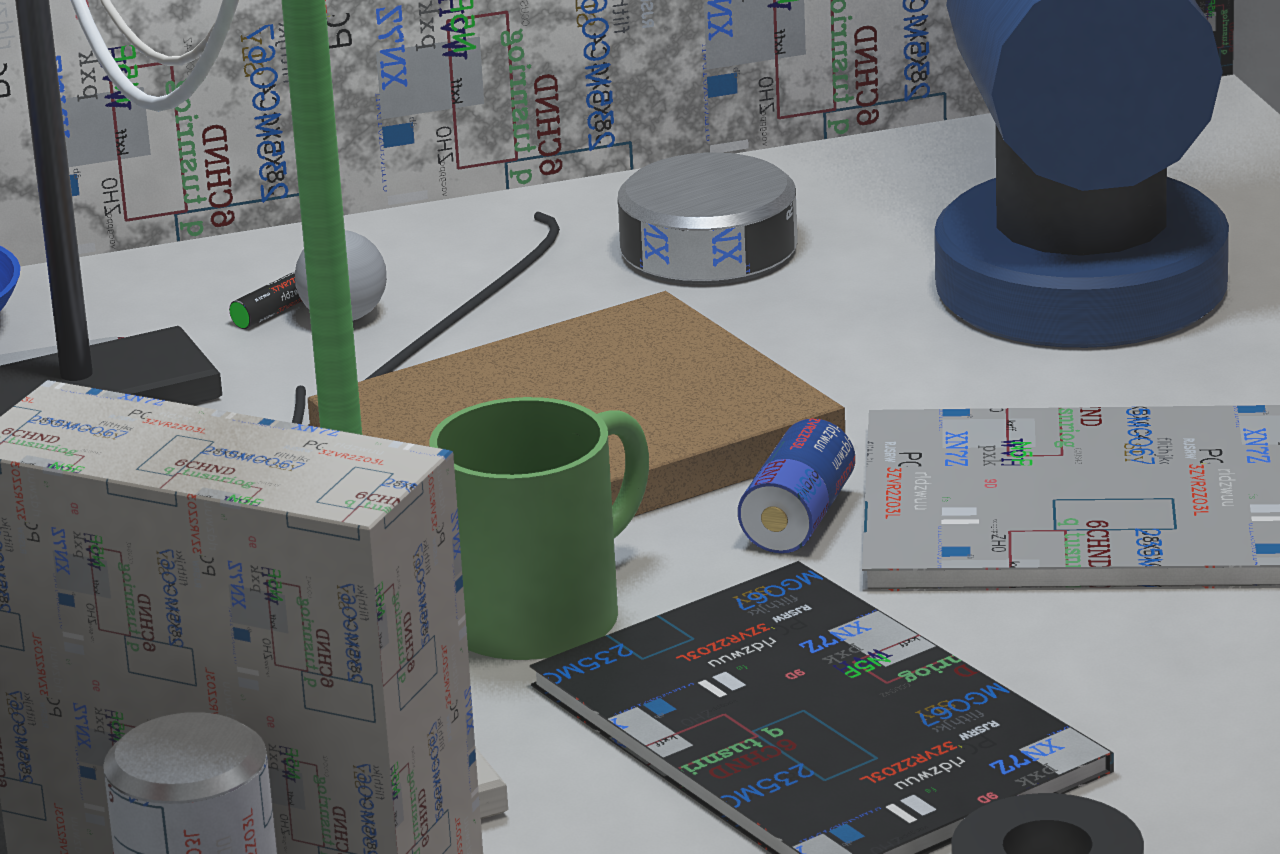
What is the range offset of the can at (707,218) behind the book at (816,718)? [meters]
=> Something like 0.36 m.
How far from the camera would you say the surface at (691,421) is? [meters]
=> It's 1.83 m away.
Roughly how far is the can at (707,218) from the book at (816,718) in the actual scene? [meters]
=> Somewhere around 0.42 m.
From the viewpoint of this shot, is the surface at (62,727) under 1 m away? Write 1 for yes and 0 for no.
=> 0
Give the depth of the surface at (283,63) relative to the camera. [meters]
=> That's 2.20 m.
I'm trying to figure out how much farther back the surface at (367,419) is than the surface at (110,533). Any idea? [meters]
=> The surface at (367,419) sits 0.42 m further back.
